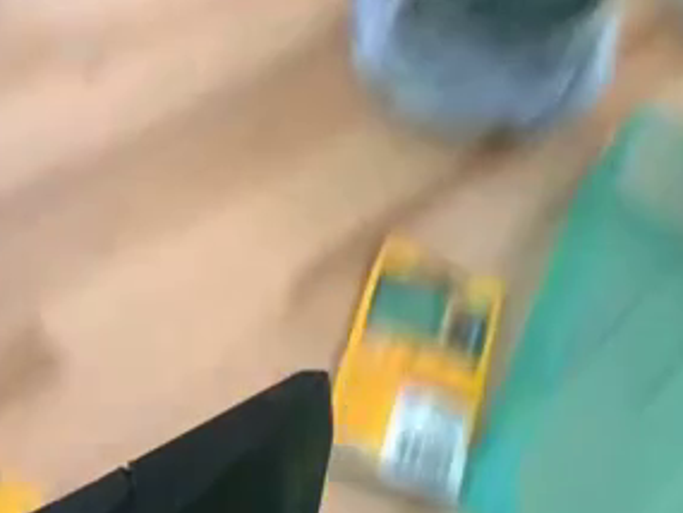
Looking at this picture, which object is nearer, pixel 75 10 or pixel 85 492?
pixel 85 492

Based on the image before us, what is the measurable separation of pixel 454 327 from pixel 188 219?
0.129 m

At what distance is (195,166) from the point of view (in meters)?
0.368

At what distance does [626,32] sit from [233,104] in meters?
0.262

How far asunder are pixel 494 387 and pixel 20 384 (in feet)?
0.651

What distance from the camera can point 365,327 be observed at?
0.354 metres

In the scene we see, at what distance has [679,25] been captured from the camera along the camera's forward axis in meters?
0.498

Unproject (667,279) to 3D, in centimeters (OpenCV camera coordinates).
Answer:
(18.5, 1.3, 41.8)

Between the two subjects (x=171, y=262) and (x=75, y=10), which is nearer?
(x=171, y=262)

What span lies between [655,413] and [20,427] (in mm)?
289

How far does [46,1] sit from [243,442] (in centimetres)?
34.5

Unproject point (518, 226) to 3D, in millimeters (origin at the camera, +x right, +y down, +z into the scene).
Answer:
(94, -16, 403)

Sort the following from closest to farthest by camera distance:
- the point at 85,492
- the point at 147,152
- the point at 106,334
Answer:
the point at 85,492
the point at 106,334
the point at 147,152

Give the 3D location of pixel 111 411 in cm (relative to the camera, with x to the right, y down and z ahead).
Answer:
(-8.7, 6.0, 32.1)

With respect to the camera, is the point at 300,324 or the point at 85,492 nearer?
the point at 85,492

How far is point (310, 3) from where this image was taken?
419mm

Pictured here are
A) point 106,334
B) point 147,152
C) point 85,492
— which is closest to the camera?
point 85,492

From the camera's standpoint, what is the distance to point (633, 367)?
15.38 inches

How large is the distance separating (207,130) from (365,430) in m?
0.155

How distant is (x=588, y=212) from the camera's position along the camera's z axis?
0.420 m

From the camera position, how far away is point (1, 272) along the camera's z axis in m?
0.330

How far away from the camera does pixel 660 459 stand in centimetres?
37.4

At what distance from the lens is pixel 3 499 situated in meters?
0.293
